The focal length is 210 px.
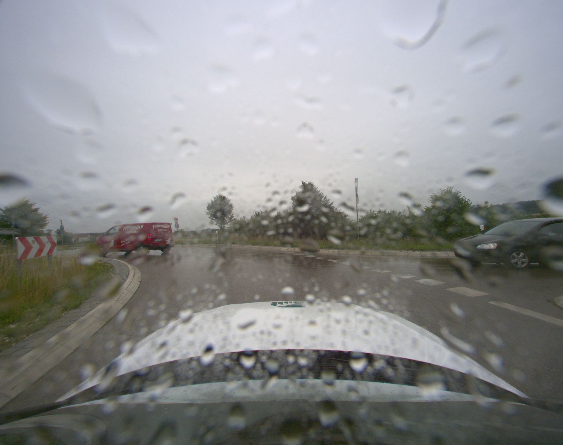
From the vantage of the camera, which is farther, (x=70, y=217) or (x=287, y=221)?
(x=287, y=221)

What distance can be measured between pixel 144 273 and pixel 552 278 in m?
11.2

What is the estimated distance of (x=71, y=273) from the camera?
5377mm

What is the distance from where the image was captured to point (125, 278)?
18.8ft

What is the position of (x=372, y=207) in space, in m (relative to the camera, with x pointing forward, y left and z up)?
(23.60, -9.79, 1.48)

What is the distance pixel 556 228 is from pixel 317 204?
518 inches

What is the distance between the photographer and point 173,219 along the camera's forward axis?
27.7 metres

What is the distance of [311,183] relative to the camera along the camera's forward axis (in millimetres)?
20109

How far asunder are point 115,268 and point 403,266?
9918 mm

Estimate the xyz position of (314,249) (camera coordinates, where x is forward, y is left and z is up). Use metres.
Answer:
(11.24, -1.54, -1.48)

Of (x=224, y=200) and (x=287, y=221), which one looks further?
(x=224, y=200)

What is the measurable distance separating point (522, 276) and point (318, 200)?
14.2m

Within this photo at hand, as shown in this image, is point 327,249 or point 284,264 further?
point 327,249

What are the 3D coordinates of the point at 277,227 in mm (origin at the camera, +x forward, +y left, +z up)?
(22470, 816, -677)

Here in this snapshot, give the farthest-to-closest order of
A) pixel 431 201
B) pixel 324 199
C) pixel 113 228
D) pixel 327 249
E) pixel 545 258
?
pixel 324 199 > pixel 431 201 > pixel 113 228 > pixel 327 249 > pixel 545 258

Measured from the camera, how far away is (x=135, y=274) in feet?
20.9

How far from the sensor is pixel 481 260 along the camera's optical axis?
6615 mm

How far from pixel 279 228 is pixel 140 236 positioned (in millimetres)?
11628

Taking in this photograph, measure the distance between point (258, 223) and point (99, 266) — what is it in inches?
642

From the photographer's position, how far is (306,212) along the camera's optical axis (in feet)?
61.8

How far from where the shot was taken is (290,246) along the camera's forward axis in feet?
42.4

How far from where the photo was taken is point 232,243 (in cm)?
1676

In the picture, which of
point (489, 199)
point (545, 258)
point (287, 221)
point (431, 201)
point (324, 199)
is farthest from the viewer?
point (489, 199)
